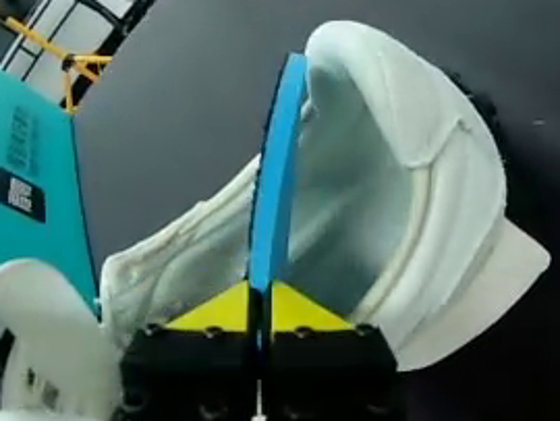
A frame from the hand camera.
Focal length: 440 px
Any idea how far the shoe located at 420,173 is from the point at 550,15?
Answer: About 15.6cm.
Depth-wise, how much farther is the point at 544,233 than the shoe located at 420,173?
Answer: About 4.7cm.
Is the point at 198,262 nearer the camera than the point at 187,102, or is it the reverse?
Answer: The point at 198,262.
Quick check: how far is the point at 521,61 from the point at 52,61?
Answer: About 315.8cm.
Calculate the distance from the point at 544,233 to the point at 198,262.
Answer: About 13.9cm.
